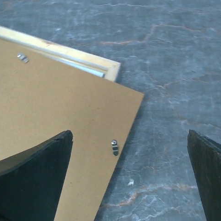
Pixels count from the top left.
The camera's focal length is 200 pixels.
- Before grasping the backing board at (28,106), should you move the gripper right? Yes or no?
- No.
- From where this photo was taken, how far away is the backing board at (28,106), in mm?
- About 303 mm.
